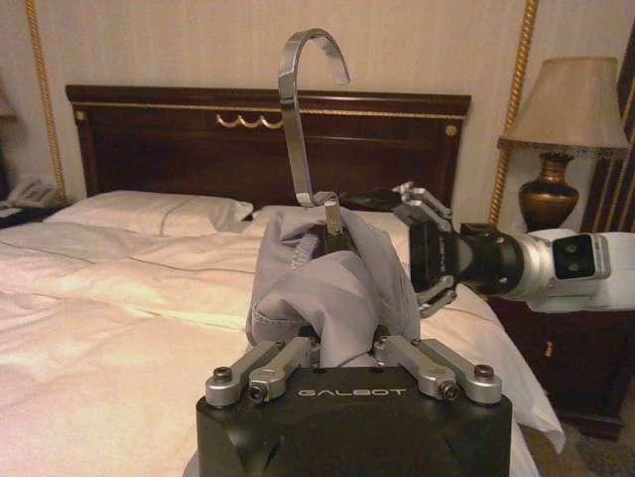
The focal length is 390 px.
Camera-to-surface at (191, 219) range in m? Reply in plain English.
I'd estimate 1.68 m.
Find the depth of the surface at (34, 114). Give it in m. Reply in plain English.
Somewhere near 2.14 m.
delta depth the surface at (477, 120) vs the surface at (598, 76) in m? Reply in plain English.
Just about 0.42 m.
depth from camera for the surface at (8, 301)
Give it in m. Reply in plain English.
Somewhere near 1.02 m.
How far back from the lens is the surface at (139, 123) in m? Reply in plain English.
Depth: 1.97 m.
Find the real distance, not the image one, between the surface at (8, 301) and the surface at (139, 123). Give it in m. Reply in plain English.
approx 1.22 m
